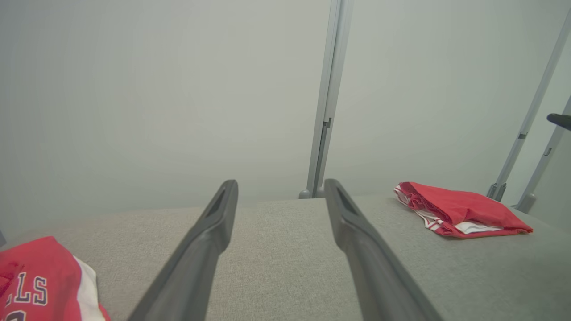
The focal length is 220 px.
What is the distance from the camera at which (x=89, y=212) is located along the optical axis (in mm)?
612

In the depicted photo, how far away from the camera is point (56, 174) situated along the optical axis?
0.556 meters

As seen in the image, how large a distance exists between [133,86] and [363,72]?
2.114ft

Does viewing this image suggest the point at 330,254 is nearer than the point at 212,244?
No

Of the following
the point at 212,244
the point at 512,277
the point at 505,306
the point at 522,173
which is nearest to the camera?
the point at 212,244

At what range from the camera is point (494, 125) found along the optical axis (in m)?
0.895

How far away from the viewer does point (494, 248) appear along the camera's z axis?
1.138ft

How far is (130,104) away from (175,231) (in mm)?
402

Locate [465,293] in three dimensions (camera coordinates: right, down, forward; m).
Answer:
(0.225, 0.150, 0.260)

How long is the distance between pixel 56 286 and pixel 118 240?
0.145 meters

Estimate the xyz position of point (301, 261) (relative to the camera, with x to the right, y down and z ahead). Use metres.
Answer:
(0.022, 0.119, 0.288)

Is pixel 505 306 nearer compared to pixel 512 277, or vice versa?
pixel 505 306

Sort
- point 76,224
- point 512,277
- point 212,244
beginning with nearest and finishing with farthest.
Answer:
point 212,244, point 512,277, point 76,224

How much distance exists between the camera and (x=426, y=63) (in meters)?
0.712

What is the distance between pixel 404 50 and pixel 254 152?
1.895 ft

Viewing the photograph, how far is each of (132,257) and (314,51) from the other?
0.626 meters

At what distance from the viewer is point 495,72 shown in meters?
0.793

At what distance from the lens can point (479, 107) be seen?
83.8 cm

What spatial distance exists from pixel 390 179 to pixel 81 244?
36.08 inches

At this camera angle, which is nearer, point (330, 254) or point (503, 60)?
point (330, 254)

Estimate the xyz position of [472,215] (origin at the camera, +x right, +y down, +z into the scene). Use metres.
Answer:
(0.335, 0.077, 0.379)

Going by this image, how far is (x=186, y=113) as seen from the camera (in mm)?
586

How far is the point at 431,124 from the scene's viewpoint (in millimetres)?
812
